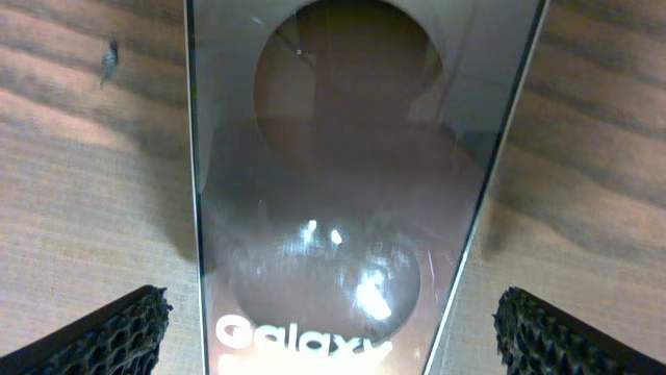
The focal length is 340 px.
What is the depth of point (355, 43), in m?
0.083
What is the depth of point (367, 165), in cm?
9.5
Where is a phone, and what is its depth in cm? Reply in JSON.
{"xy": [355, 92], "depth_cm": 8.7}
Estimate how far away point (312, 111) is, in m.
0.090
